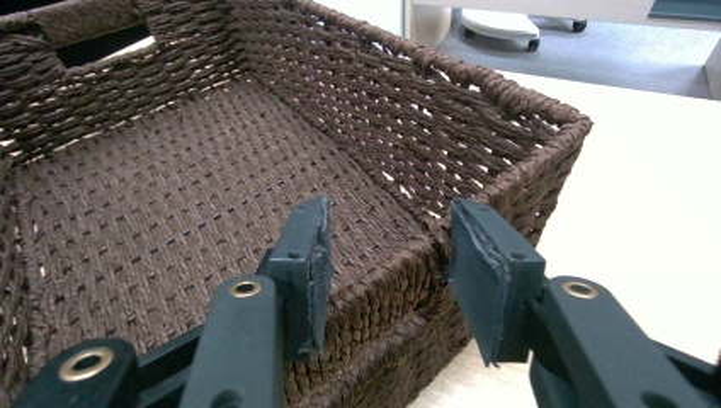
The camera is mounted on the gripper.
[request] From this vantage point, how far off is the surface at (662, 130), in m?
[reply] Around 0.330 m.
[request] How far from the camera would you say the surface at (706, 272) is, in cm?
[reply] I'd estimate 22.7 cm.
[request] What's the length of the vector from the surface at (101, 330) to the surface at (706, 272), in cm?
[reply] Best guess: 36.8 cm.
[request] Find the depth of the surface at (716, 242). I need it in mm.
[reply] Estimated at 241 mm.
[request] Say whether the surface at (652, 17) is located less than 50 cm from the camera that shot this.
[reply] Nope
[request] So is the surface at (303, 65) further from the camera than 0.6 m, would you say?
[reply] Nope
